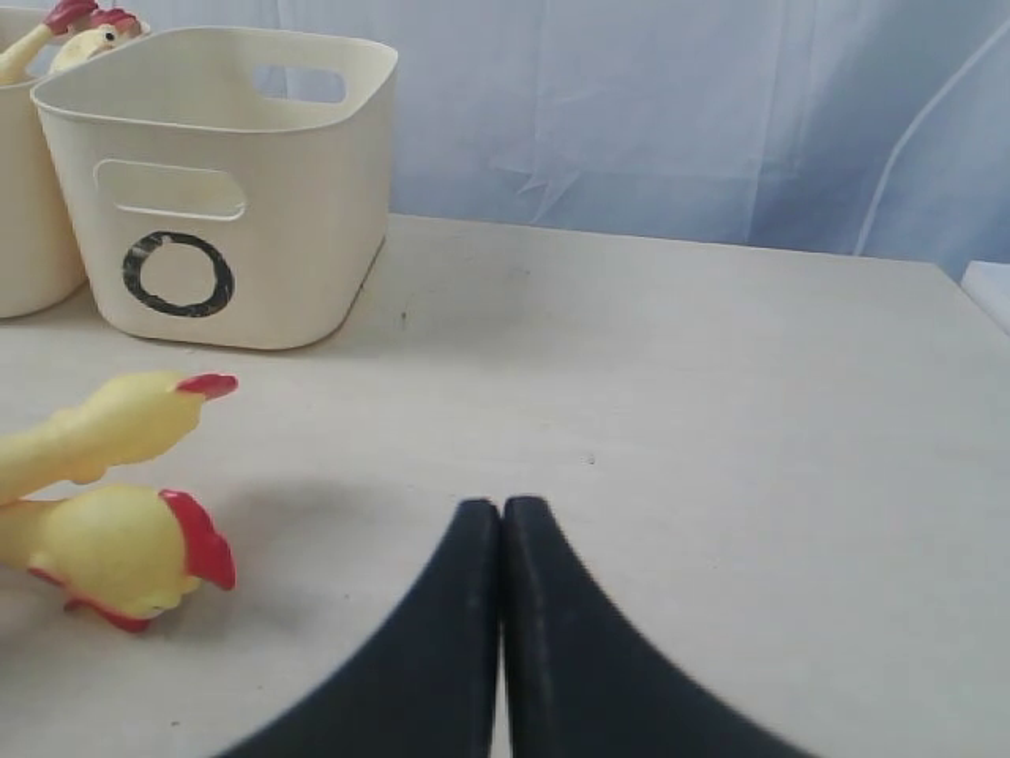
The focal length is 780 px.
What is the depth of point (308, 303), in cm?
47.9
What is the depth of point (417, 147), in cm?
79.2
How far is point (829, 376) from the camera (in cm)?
52.0
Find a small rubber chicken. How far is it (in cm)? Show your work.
Position in the image: (128, 548)
Opposite edges: (116, 624), (118, 376)
Size in the image = √((118 − 116)² + (624 − 376)²) = 248 px
True size ≈ 10.0 cm
Distance = focal length × true size ÷ size in the image = 780 × 10.0 ÷ 248 = 31.5 cm
